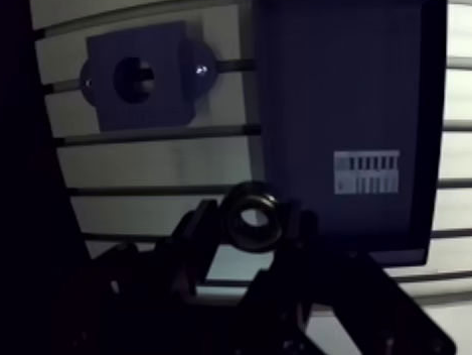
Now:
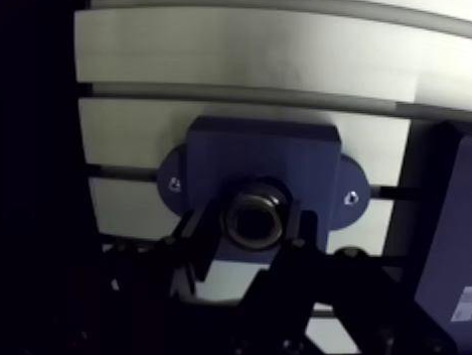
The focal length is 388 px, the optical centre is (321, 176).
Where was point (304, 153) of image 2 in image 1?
[153, 35]
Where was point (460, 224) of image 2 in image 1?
[304, 84]
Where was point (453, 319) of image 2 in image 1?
[336, 191]
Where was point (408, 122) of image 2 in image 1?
[237, 6]
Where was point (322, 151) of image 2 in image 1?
[163, 31]
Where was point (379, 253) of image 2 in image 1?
[245, 123]
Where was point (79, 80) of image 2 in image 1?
[34, 28]
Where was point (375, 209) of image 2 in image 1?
[228, 82]
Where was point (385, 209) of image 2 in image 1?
[237, 82]
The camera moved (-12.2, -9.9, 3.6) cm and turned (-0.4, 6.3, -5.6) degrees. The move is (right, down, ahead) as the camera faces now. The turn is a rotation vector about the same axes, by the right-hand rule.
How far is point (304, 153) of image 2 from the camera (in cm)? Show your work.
Same point in image 1: (153, 35)
Lens distortion: too large to triangulate
Depth by eye ~ 18.4 cm
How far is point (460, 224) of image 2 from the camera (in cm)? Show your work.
Same point in image 1: (304, 84)
Lens distortion: too large to triangulate
Depth by eye ~ 23.0 cm
